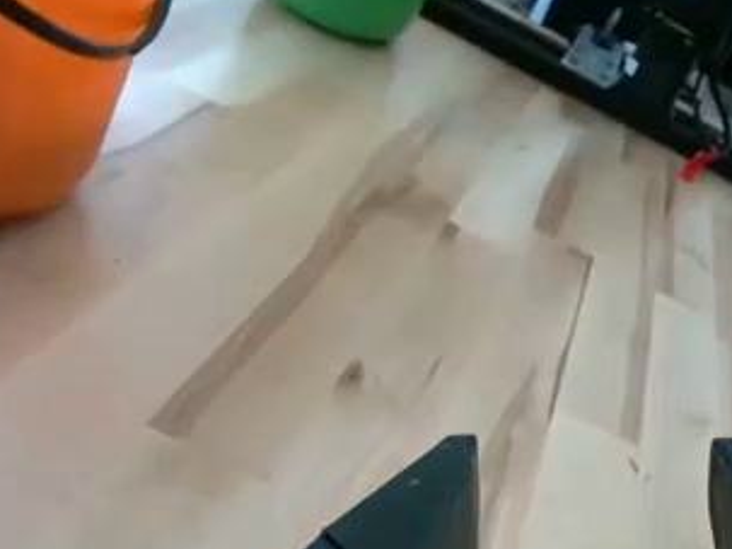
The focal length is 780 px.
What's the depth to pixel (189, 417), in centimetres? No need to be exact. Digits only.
28
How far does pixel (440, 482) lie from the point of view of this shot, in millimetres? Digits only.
87
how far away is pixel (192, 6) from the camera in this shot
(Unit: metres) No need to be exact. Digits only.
0.56
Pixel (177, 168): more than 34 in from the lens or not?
no
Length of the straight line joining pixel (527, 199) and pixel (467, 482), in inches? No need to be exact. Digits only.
17
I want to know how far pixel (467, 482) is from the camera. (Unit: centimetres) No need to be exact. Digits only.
9
